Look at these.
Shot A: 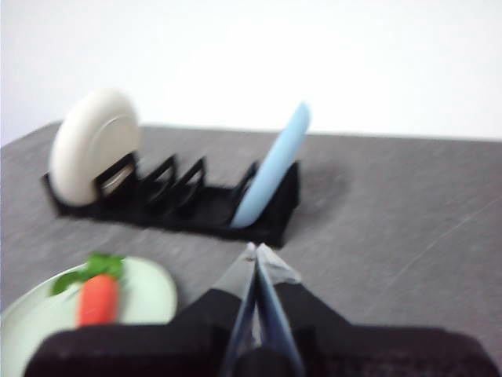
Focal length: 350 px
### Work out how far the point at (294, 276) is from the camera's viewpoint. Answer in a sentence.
From the lens, the point at (294, 276) is about 0.105 m away.

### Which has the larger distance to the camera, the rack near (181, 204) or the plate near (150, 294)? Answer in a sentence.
When the rack near (181, 204) and the plate near (150, 294) are compared by camera distance, the farther is the rack.

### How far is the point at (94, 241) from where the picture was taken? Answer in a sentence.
The distance between the camera and the point at (94, 241) comes out to 0.545 m.

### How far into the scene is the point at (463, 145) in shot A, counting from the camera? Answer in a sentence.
The point at (463, 145) in shot A sits 0.706 m from the camera.

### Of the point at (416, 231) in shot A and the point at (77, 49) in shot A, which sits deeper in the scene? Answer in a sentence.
Comparing the point at (416, 231) in shot A with the point at (77, 49) in shot A, the object at greater depth is the point at (77, 49) in shot A.

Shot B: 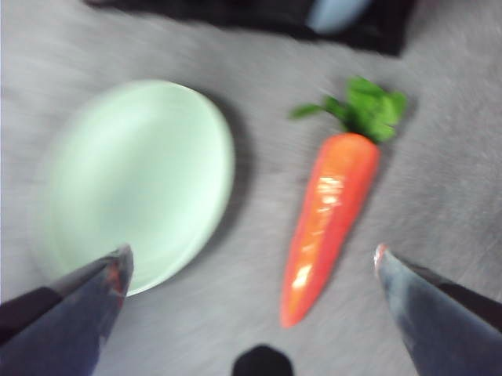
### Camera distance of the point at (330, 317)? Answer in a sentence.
The estimated depth of the point at (330, 317) from the camera is 0.247 m.

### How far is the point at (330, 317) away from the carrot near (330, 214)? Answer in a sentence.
From the point at (330, 317) to the carrot near (330, 214) it is 0.073 m.

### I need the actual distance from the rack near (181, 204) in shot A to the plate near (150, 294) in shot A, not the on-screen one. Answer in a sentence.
Between the rack near (181, 204) in shot A and the plate near (150, 294) in shot A, the distance is 0.168 m.

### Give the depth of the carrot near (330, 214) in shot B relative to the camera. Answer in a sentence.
Measured from the camera, the carrot near (330, 214) in shot B is 0.235 m away.

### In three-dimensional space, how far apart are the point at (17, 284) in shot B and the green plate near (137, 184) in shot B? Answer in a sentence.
A straight line from the point at (17, 284) in shot B to the green plate near (137, 184) in shot B would be 0.159 m long.

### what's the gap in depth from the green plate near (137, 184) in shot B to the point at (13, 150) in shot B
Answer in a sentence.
How much farther the point at (13, 150) in shot B is than the green plate near (137, 184) in shot B from the camera: 0.078 m.

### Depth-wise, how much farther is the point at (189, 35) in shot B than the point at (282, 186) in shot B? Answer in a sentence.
Behind the point at (282, 186) in shot B, at a greater camera distance, sits the point at (189, 35) in shot B, by 0.088 m.

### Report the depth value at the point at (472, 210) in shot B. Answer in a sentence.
The point at (472, 210) in shot B appears at a camera distance of 0.236 m.

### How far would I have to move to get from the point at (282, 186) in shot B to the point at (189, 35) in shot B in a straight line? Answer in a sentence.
From the point at (282, 186) in shot B to the point at (189, 35) in shot B it is 0.205 m.

